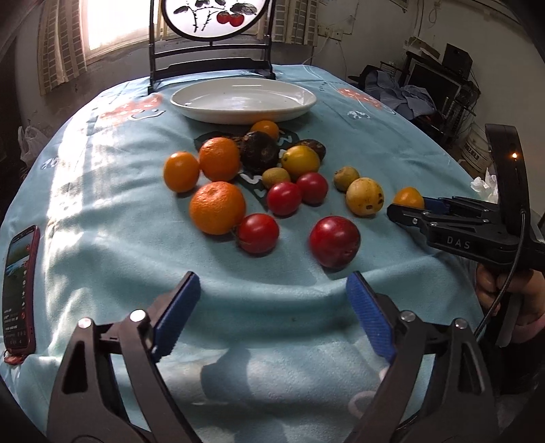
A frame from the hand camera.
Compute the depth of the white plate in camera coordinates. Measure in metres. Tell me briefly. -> In this image, the depth of the white plate is roughly 0.356 m.
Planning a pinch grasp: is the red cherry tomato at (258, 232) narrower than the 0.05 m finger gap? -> yes
